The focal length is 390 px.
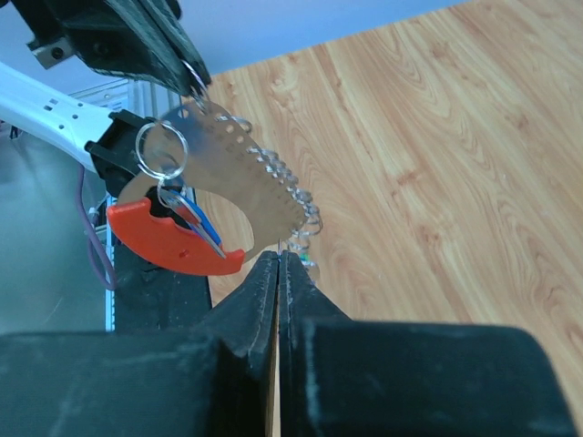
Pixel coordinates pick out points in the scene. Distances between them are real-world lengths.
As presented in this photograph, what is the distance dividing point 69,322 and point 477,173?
54.6cm

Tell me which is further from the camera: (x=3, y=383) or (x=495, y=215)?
(x=495, y=215)

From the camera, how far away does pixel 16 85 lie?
0.412m

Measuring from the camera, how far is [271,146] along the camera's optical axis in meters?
0.579

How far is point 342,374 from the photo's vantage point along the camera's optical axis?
32 millimetres

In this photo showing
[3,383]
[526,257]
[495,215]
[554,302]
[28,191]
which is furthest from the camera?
[28,191]

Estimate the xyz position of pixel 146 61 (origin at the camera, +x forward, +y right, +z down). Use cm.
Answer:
(16.4, -6.2, -6.7)

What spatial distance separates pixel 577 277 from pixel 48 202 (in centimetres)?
69.5

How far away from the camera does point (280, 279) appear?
0.382 feet

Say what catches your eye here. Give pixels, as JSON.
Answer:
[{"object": "keyring", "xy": [199, 221]}]

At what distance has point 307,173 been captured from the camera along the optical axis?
21.43 inches

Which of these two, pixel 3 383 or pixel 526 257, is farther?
pixel 526 257

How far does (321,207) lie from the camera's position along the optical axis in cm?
51.3

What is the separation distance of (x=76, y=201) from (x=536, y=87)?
0.685 meters

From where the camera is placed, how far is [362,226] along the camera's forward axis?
1.610ft

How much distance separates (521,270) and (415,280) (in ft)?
0.375

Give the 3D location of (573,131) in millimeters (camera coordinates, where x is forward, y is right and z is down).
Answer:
(522, 371, -115)

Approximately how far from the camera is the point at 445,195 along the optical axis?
0.498m
